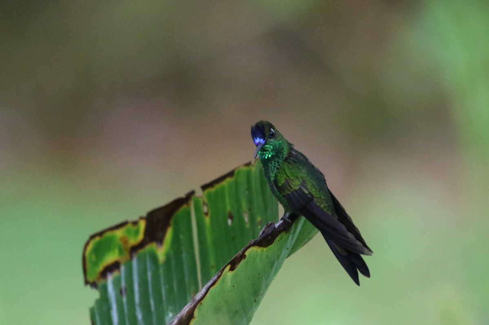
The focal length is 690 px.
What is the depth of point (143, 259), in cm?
40.7
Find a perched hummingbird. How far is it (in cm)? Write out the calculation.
Position in the image: (308, 197)
Endpoints: (252, 125), (368, 276)
Apparent size = √((368 - 252)² + (276 - 125)²) = 190 px
True size ≈ 10.0 cm
Distance from the camera = focal length × true size / apparent size = 690 × 10.0 / 190 = 36.3 cm
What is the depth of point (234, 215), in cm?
40.0
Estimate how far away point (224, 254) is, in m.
0.40
